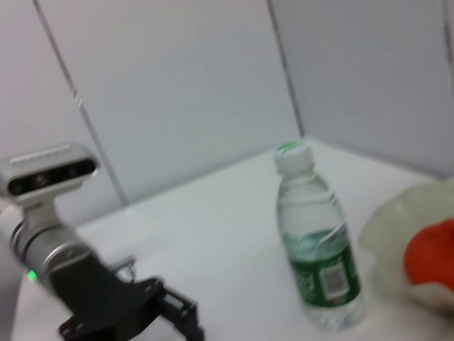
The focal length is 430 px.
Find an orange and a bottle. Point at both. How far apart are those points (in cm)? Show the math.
Orange: at (430, 260), depth ≈ 36.9 cm
Bottle: at (316, 256), depth ≈ 36.4 cm
Offset across the image ≈ 9.7 cm
Depth offset = 36.9 − 36.4 = 0.5 cm
Straight-line distance = √(offset across the image² + depth offset²) = √(9.7² + 0.5²) = 9.7 cm
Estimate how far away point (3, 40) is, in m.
0.711
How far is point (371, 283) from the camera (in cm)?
44.3
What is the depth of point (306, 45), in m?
0.768
